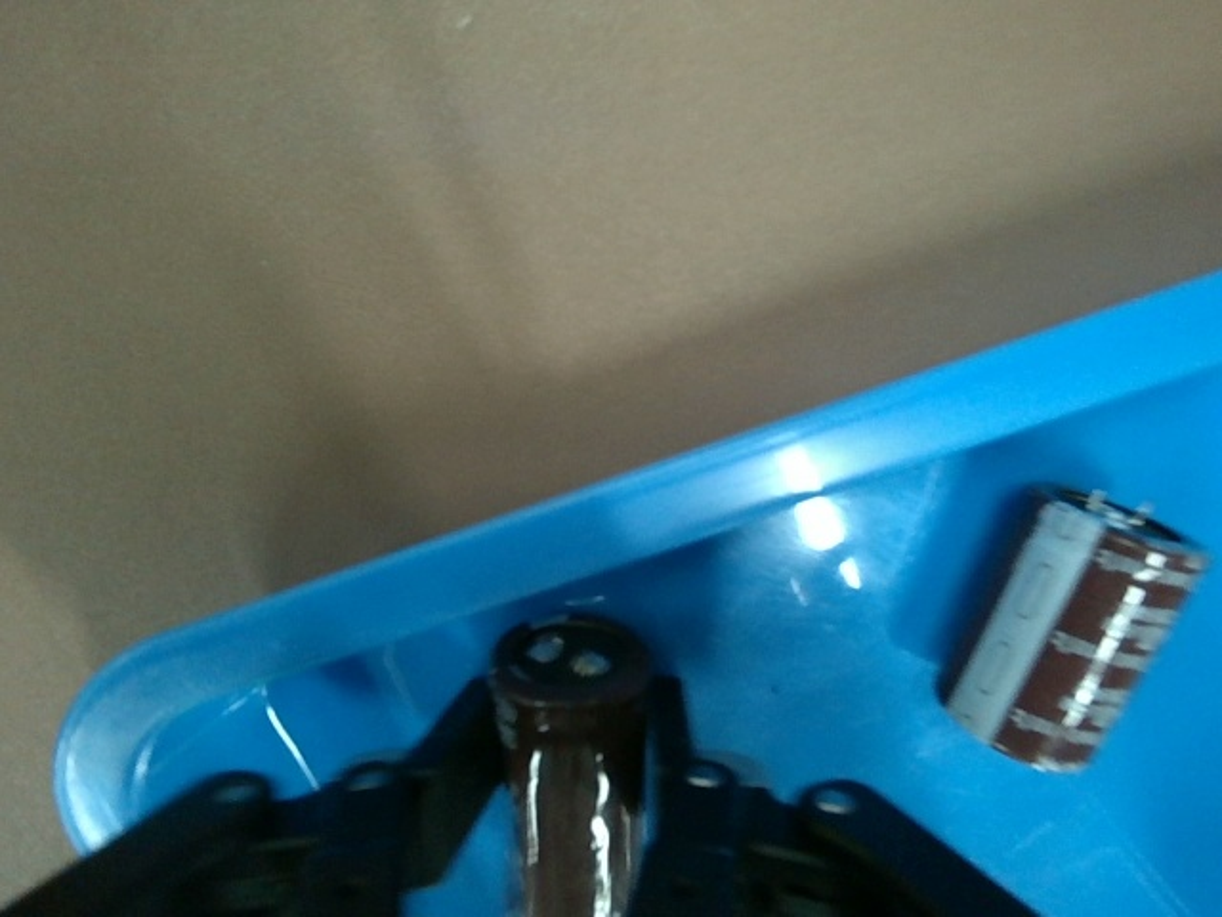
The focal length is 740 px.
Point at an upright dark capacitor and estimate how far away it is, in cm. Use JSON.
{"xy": [569, 765], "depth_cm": 12.8}
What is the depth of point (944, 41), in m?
0.119
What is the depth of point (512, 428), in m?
0.138
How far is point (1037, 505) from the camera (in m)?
0.132
